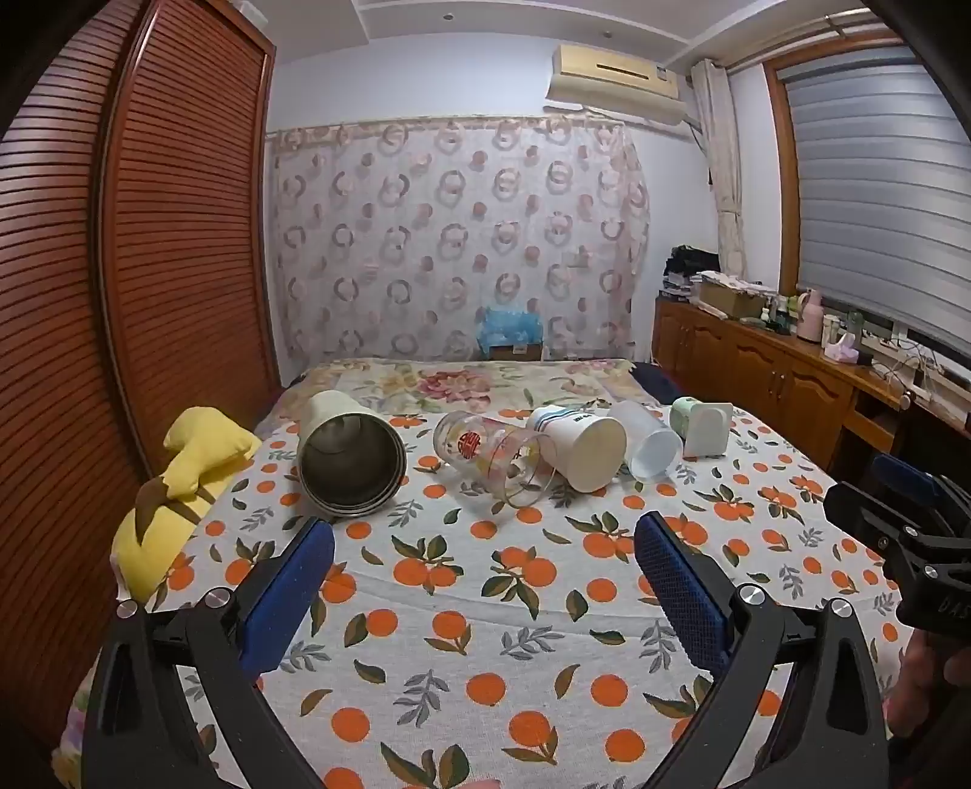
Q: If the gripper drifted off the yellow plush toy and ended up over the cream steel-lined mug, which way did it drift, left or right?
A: Right
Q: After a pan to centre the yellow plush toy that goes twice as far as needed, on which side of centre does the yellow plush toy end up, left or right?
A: Right
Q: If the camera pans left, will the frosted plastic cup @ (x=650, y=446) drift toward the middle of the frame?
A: No
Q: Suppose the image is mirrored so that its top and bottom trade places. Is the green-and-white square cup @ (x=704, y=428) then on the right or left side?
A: Right
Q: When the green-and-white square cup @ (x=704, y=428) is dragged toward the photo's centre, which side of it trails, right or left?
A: Right
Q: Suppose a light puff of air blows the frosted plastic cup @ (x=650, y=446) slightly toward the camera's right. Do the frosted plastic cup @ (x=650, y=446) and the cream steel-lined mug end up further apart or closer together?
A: Further apart
